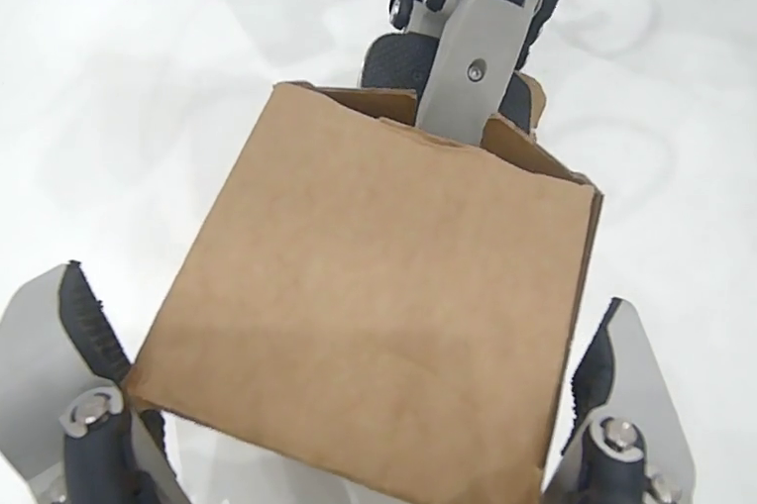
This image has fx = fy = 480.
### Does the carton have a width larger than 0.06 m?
yes

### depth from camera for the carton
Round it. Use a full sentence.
The distance between the camera and the carton comes out to 0.09 m.

